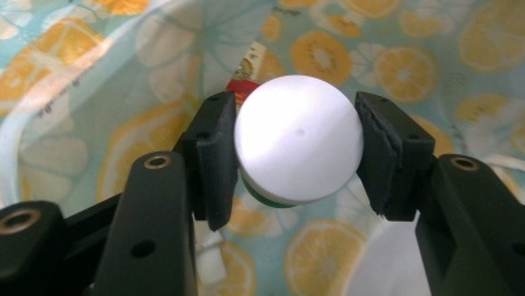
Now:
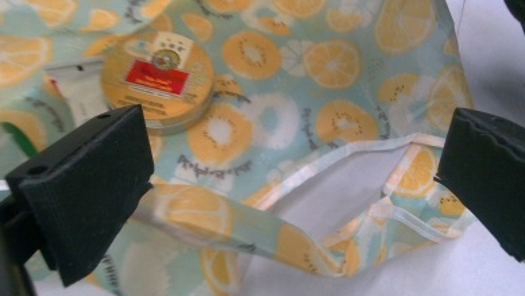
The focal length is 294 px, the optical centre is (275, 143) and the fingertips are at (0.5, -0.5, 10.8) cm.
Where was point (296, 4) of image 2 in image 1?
[367, 2]
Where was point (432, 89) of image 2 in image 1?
[522, 113]
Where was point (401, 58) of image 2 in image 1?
[490, 78]
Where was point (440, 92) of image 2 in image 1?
out of view
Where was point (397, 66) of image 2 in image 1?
[484, 86]
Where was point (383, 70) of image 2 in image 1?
[465, 88]
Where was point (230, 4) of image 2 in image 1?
out of view
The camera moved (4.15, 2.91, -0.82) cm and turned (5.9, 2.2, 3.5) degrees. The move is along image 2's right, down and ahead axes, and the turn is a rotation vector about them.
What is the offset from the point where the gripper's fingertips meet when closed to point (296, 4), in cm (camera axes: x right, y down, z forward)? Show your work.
In image 1: (367, 2)
Lens distortion: small
Without the rotation = (367, 2) rotated by (-5.9, -2.2, -3.5) degrees = (344, 34)
Disparity in x = 344 - 296 = 48 px
Pixels from centre = 344 - 275 = 69 px
Depth = (focal length × move right - pixels from centre × move ahead) / disparity = (294 × 4.15 - 69 × (-0.82)) / 48 = (1220.1 - (-56.58)) / 48 = 1276.68 / 48 = 26.6 cm
Right of the camera = (x - centre x) × depth / focal length = (296 - 275) × 26.6 / 294 = 1.9 cm
Down from the camera = (y - centre y) × depth / focal length = (4 - 143) × 26.6 / 294 = -12.6 cm
From the fingertips = (right, down, depth) - fingertips = (1.9, -12.6, 26.6) - (0.5, -0.5, 10.8) = (1.4, -12.1, 15.8) cm
Between the fingers? no
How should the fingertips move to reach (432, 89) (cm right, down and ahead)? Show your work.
In image 1: (522, 113)
Lens distortion: small
Without the rotation = (522, 113) rotated by (-5.9, -2.2, -3.5) degrees = (500, 130)
Disparity in x = 500 - 432 = 68 px
Pixels from centre = 500 - 275 = 225 px
Depth = (focal length × move right - pixels from centre × move ahead) / disparity = (294 × 4.15 - 225 × (-0.82)) / 68 = (1220.1 - (-184.5)) / 68 = 1404.6 / 68 = 20.7 cm
Right of the camera = (x - centre x) × depth / focal length = (432 - 275) × 20.7 / 294 = 11.1 cm
Down from the camera = (y - centre y) × depth / focal length = (89 - 143) × 20.7 / 294 = -3.8 cm
From the fingertips = (right, down, depth) - fingertips = (11.1, -3.8, 20.7) - (0.5, -0.5, 10.8) = (10.6, -3.3, 9.9) cm
Between the fingers? no
